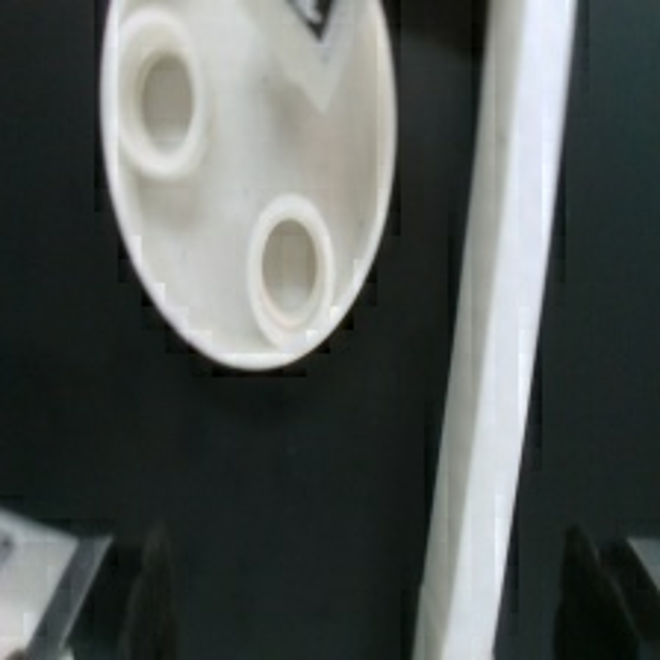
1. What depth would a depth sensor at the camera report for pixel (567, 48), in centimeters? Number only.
17.6
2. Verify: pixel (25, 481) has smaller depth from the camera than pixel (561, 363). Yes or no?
yes
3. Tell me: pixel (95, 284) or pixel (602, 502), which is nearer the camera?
pixel (95, 284)
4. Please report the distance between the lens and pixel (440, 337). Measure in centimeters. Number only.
20.9
